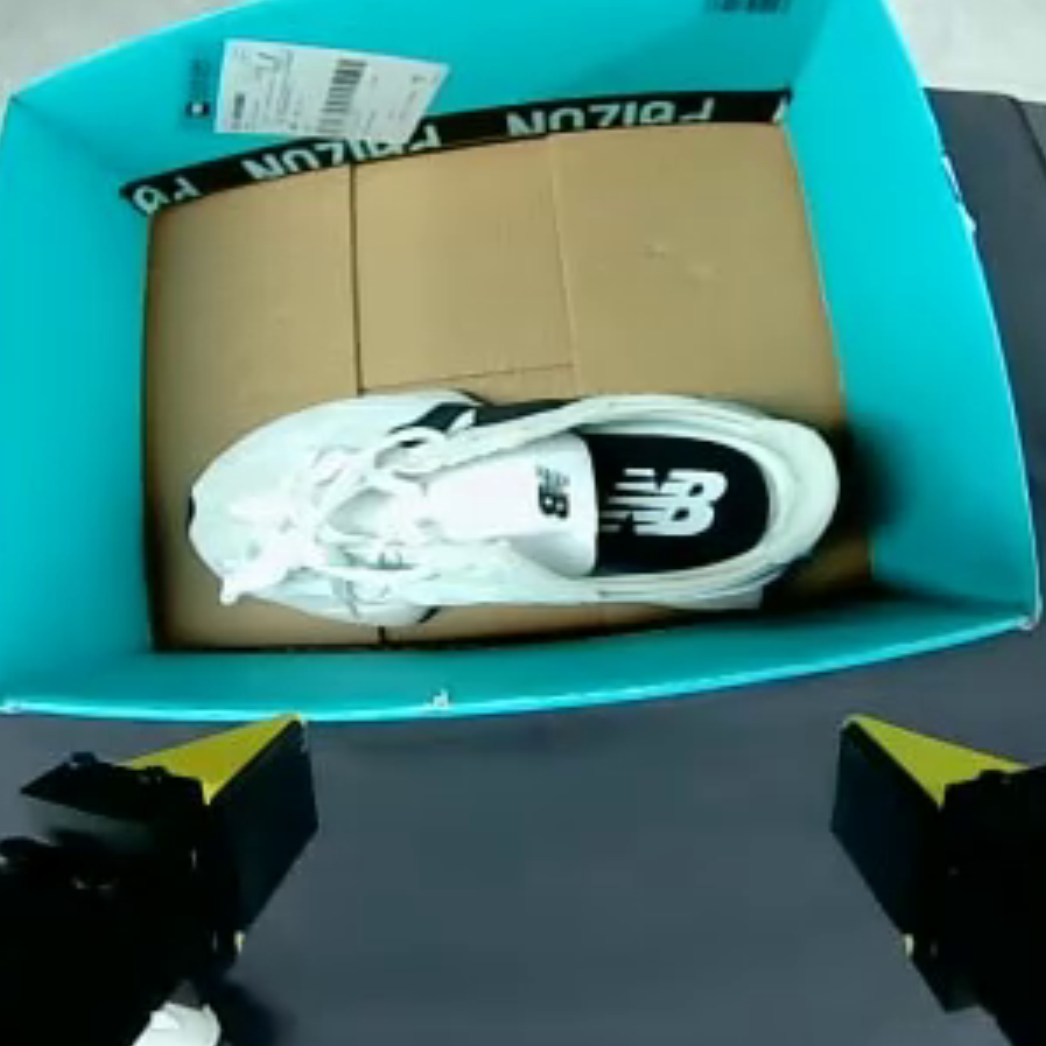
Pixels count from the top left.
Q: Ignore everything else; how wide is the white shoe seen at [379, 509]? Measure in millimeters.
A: Around 76 millimeters
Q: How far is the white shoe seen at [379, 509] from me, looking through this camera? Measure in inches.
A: Around 11.3 inches
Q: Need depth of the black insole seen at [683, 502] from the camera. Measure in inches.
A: Around 12.5 inches
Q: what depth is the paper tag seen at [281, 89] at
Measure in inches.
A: Around 12.0 inches
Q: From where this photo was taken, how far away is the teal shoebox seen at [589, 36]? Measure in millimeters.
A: Around 305 millimeters
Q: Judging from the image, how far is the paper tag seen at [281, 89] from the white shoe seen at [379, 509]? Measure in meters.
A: Around 0.212 meters
